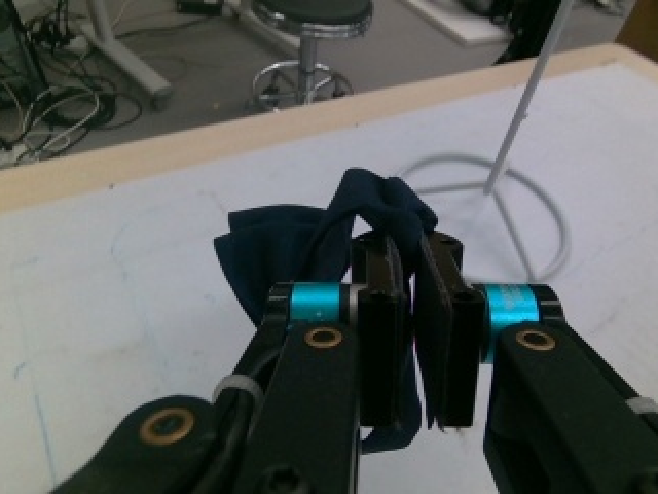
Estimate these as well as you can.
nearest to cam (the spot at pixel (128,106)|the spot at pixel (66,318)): the spot at pixel (66,318)
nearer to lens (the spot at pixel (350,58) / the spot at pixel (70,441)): the spot at pixel (70,441)
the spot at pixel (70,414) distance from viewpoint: 0.210 m
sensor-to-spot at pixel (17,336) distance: 0.232 m
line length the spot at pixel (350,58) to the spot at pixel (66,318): 1.817 m
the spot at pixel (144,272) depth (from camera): 0.265 m
